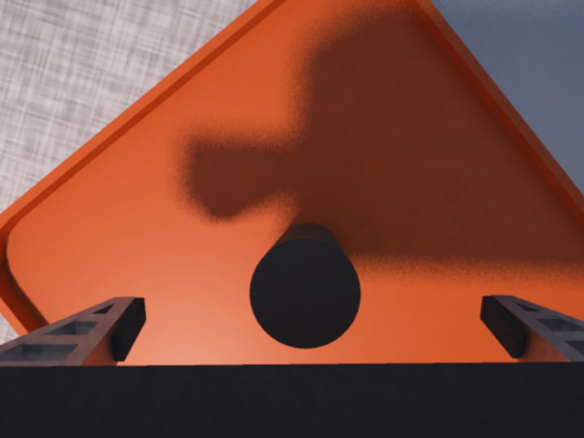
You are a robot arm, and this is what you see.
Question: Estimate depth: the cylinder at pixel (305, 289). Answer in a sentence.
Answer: The camera's distance to the cylinder at pixel (305, 289) comes out to 3.8 inches.

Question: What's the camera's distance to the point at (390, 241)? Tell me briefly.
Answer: The depth of the point at (390, 241) is 6.3 inches.

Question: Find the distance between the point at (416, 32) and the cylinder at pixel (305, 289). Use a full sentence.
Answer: From the point at (416, 32) to the cylinder at pixel (305, 289) it is 4.0 inches.

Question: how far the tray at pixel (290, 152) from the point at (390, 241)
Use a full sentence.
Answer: Taking depth into account, the tray at pixel (290, 152) and the point at (390, 241) are 1.7 inches apart.

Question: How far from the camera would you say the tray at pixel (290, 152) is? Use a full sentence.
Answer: From the viewpoint of this photo, the tray at pixel (290, 152) is 6.3 inches away.

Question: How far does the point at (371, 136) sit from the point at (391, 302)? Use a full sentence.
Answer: The distance from the point at (391, 302) to the point at (371, 136) is 2.1 inches.

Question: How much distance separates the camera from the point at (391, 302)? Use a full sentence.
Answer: Relative to the camera, the point at (391, 302) sits at a depth of 6.3 inches.

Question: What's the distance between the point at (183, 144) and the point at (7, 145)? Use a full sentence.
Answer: The direct distance between the point at (183, 144) and the point at (7, 145) works out to 2.5 inches.

